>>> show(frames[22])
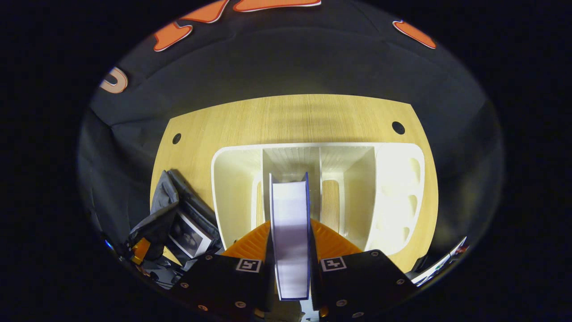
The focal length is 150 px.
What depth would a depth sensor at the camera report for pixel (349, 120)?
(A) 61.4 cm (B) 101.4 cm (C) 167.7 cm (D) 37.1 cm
(D)
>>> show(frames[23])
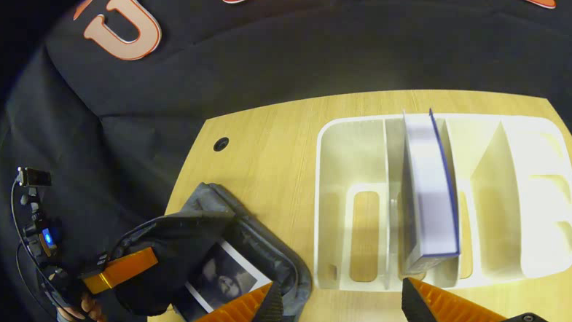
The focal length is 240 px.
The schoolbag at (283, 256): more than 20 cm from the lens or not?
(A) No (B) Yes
(B)
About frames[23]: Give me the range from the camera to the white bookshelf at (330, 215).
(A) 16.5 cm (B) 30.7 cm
(B)
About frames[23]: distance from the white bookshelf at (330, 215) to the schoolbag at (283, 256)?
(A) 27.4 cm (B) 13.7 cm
(B)
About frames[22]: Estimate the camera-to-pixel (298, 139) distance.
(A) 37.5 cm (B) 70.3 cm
(A)
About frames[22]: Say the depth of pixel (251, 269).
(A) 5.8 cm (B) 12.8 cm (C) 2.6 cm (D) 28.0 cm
(A)
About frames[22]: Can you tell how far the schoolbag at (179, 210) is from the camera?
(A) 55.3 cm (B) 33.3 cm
(B)
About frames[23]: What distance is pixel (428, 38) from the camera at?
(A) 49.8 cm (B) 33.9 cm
(B)
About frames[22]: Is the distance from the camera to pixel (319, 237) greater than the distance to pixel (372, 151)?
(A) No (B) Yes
(A)
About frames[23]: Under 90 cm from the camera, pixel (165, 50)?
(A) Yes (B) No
(A)
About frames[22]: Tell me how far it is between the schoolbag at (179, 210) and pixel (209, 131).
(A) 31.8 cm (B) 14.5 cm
(A)
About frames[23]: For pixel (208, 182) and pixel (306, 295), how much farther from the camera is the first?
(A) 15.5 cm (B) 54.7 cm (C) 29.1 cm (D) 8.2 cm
(C)
